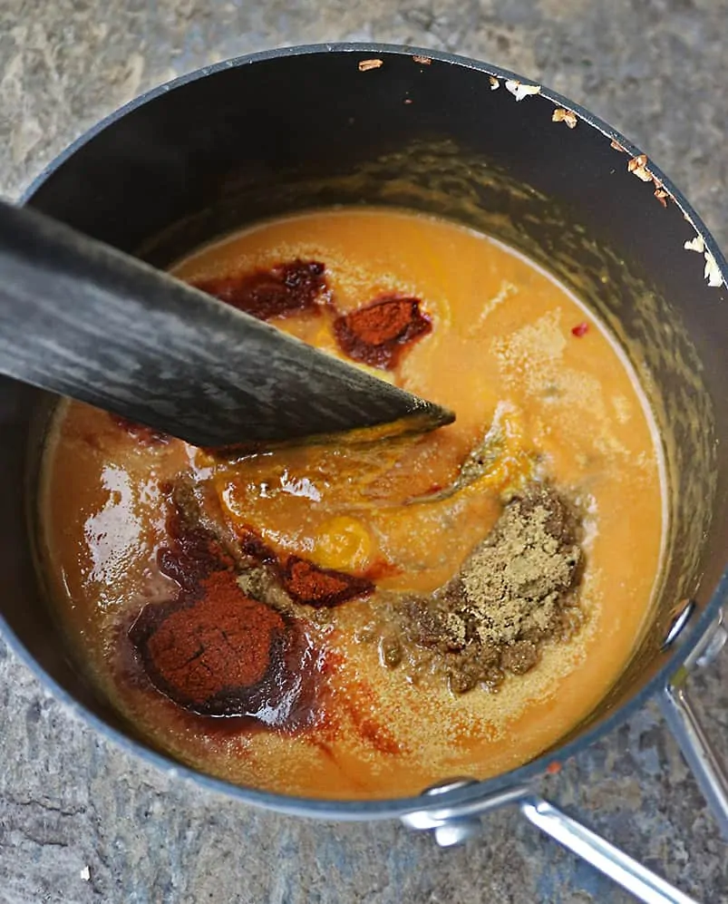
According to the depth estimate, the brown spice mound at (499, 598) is 14.2 inches from the camera.
